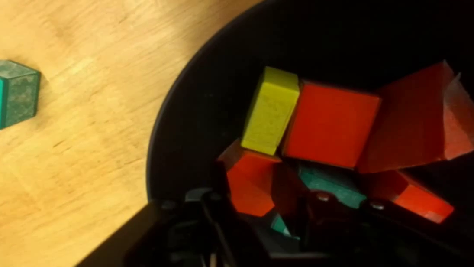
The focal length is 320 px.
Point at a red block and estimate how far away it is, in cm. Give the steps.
Position in the image: (334, 115)
Opposite edges: (293, 117), (368, 133)
Span in the image = √((368 − 293)² + (133 − 117)²) = 77 px
True span ≈ 3.9 cm
Distance from the camera = focal length × true span / span in the image = 320 × 3.9 / 77 = 16.2 cm
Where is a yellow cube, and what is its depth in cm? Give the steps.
Position in the image: (276, 93)
Opposite edges: (258, 151), (284, 71)
Span in the image = √((284 − 258)² + (151 − 71)²) = 84 px
True span ≈ 4.1 cm
Distance from the camera = focal length × true span / span in the image = 320 × 4.1 / 84 = 15.6 cm
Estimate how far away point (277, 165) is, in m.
0.16
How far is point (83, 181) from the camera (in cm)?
23.2
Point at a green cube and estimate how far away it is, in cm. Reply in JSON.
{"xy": [1, 83], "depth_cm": 17.5}
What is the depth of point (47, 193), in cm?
24.2
